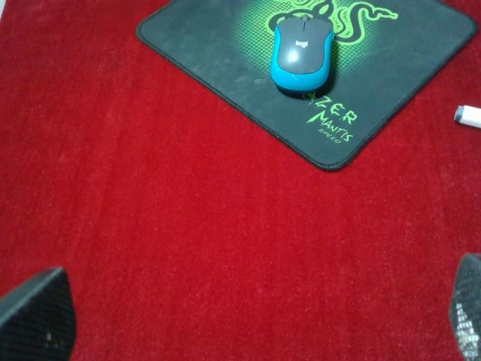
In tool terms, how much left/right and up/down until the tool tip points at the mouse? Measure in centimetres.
right: 5.0 centimetres, up: 2.3 centimetres
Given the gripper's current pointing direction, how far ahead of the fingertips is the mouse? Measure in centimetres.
32.9 centimetres
